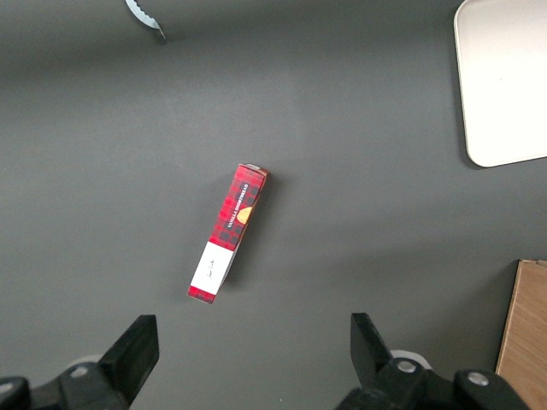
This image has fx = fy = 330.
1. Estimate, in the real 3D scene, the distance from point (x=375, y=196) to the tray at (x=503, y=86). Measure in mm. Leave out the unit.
261
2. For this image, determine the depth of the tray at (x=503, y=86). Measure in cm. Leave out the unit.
51.8
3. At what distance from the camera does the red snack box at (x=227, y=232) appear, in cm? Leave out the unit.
47.6
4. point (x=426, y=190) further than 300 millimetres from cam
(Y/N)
Y
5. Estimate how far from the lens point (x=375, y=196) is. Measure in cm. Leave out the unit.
54.8
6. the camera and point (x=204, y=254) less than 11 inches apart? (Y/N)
N
